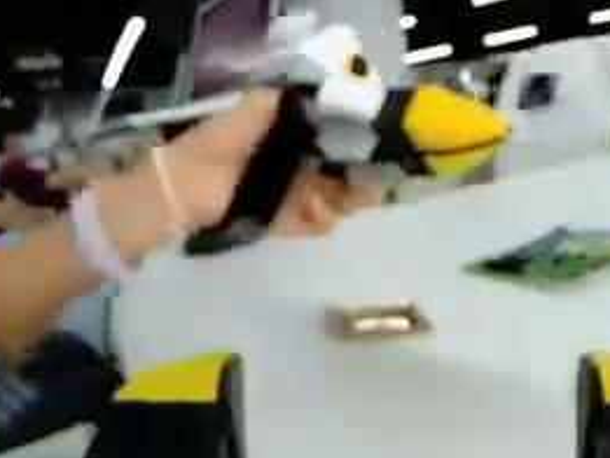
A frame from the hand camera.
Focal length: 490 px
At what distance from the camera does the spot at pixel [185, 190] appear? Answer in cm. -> It's 30.1 centimeters away.
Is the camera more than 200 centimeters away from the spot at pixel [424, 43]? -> yes
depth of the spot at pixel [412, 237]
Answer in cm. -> I'd say 54.4 centimeters.
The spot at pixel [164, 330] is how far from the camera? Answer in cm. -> About 35.5 centimeters.
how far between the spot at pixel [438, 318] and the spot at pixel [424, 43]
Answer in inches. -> The distance is about 214.2 inches.
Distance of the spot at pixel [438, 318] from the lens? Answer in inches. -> Maybe 12.4 inches.
